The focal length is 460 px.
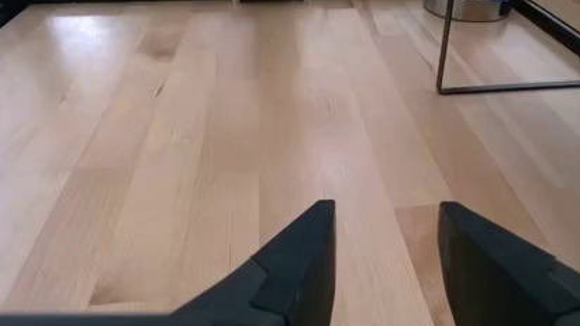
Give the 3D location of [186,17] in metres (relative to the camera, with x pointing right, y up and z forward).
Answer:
(-0.142, 0.205, 0.658)

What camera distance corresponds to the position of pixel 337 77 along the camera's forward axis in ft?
1.64

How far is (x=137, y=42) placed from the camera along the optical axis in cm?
58.8

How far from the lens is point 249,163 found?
380 mm

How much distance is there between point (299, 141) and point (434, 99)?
0.16 meters

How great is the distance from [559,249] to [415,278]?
10.2 centimetres

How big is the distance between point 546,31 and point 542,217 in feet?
1.30

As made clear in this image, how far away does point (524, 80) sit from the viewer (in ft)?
1.57

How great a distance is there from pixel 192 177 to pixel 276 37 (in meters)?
0.29

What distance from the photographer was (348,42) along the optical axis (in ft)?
1.89

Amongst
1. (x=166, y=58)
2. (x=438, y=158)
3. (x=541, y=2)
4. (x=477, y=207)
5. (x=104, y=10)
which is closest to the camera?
(x=541, y=2)

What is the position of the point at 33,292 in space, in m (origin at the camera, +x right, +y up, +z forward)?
(-0.146, -0.075, 0.284)

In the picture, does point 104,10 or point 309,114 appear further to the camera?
point 104,10

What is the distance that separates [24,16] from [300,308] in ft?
2.45

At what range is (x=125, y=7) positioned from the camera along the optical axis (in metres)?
0.69

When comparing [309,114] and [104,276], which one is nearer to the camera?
[104,276]

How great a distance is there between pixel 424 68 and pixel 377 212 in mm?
256

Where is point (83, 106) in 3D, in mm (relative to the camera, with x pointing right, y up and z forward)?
(-197, 56, 467)

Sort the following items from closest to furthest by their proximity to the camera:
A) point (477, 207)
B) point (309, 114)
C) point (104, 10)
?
point (477, 207) < point (309, 114) < point (104, 10)

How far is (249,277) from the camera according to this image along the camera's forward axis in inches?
2.75

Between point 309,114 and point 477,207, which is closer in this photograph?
point 477,207

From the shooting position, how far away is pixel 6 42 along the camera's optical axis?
23.59 inches

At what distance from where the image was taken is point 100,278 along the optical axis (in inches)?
11.40
